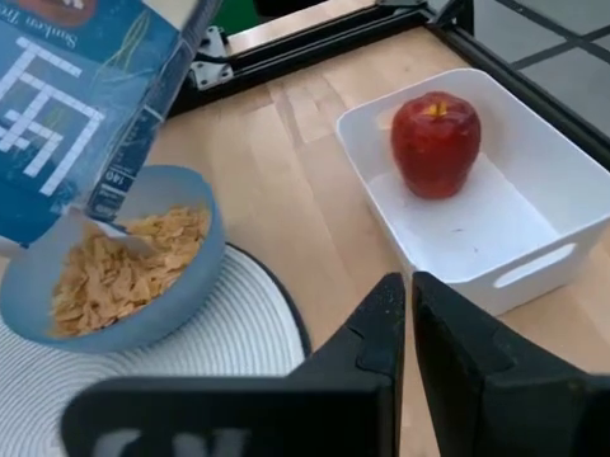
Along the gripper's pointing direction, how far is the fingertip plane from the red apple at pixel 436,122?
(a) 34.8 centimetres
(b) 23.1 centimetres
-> (b) 23.1 centimetres
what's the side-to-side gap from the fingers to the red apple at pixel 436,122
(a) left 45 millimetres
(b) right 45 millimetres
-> (b) right 45 millimetres
